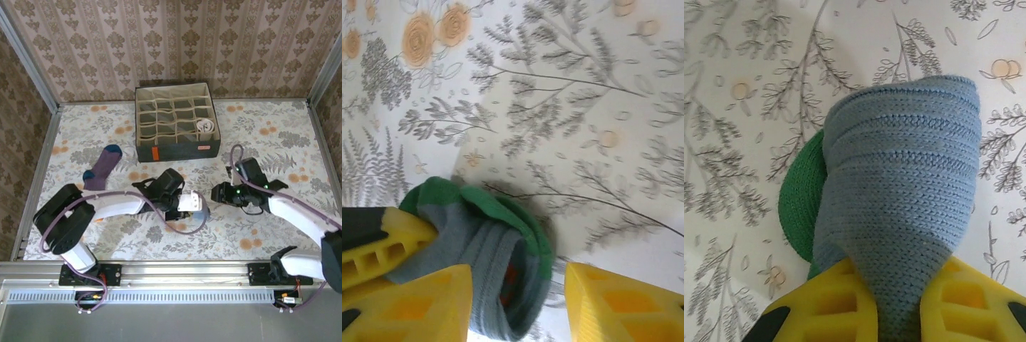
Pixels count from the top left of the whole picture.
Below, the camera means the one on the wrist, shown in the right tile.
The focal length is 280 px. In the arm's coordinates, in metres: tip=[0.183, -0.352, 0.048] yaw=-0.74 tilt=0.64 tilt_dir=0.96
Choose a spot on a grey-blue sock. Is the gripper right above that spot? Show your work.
Grey-blue sock: pixel (901, 185)
Where the gripper would land: (905, 259)
Error right in the picture ≈ 0.004 m
Error up in the picture ≈ 0.027 m
Picture right, in the arm's axes = (cos(yaw), sin(yaw)) = (cos(-0.74), sin(-0.74)) = (0.738, -0.674)
Picture up, in the arm's axes = (-sin(yaw), cos(yaw)) = (0.674, 0.738)
Move = error right * picture right + error up * picture up = 0.004 * (0.738, -0.674) + 0.027 * (0.674, 0.738) = (0.021, 0.017) m
New position = tip + move = (0.183, -0.352) + (0.021, 0.017) = (0.204, -0.335) m
Length of the move = sqrt(0.021^2 + 0.017^2) = 0.027 m
Lined up (within 0.02 m)? 0.027 >= 0.02, so no
